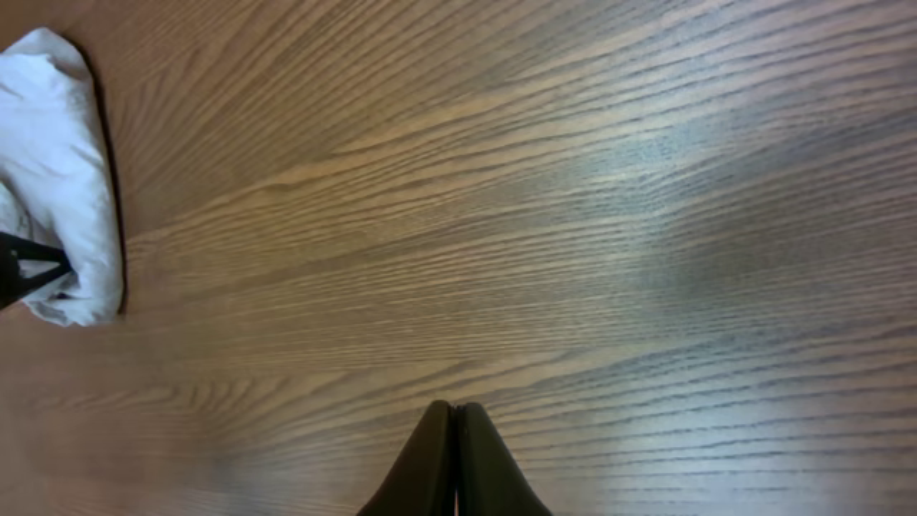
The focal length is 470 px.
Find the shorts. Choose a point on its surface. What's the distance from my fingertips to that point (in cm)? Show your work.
Where the fingertips would meet: at (453, 426), depth ≈ 9.5 cm
Shorts: at (58, 159), depth ≈ 44.1 cm
Forward = object depth − fingertip depth = 44.1 − 9.5 = 34.6 cm
Right of the fingertips ≈ -37.9 cm
Down from the fingertips ≈ -12.7 cm
Distance = √(forward² + right² + down²) = √(34.6² + (-37.9)² + (-12.7)²) = 52.9 cm
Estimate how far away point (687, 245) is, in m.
0.240
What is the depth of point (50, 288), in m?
0.477
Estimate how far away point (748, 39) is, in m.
0.211
